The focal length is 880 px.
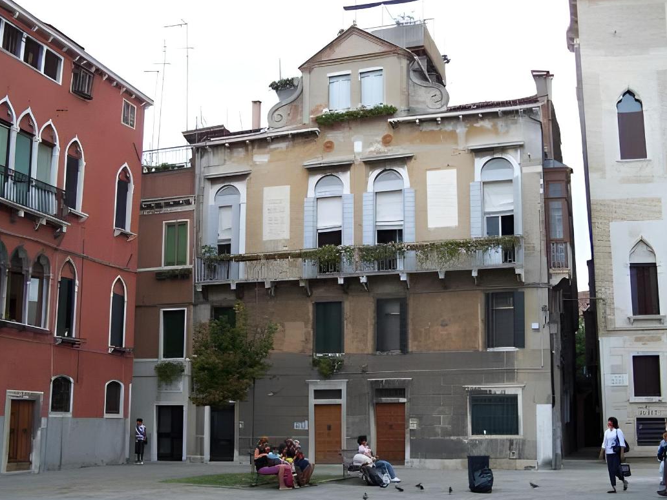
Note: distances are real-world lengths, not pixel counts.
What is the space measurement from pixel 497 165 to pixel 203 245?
39.3ft

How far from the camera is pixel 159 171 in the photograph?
3663 cm

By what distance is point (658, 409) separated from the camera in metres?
32.0

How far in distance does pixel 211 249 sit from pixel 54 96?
862 cm

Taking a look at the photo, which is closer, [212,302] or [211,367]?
[211,367]

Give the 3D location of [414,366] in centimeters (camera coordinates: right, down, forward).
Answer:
(290, 418, 3158)

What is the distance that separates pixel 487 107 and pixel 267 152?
29.1 ft

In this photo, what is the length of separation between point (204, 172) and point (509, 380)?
1480 centimetres

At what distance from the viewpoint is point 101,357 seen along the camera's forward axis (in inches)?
1240

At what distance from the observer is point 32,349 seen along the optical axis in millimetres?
27748

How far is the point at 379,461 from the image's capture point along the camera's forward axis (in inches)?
873

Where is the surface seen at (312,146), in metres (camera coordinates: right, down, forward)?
(-0.83, -4.06, 34.70)

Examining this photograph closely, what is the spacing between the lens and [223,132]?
122 feet

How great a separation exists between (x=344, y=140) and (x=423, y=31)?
26.8 feet

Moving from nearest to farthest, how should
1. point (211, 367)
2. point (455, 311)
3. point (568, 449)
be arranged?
point (211, 367) → point (455, 311) → point (568, 449)

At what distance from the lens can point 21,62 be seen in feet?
91.4

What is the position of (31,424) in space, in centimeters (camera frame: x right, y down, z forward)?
(-955, 550, 2785)

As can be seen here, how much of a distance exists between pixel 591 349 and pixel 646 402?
8.91 metres

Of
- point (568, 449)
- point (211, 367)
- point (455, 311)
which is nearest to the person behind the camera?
point (211, 367)

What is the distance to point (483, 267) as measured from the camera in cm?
3060

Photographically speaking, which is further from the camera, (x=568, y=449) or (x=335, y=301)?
(x=568, y=449)

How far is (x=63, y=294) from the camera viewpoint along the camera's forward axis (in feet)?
97.2

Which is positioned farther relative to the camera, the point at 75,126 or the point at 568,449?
the point at 568,449
